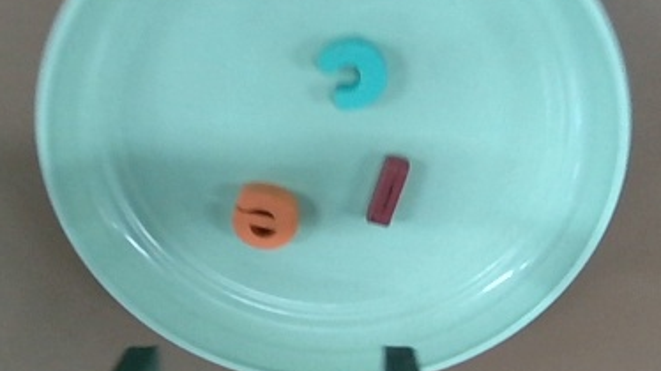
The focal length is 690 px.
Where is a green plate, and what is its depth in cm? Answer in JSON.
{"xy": [184, 92], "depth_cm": 24.5}
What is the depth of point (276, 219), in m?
0.258
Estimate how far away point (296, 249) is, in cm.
27.0
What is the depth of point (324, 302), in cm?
27.6
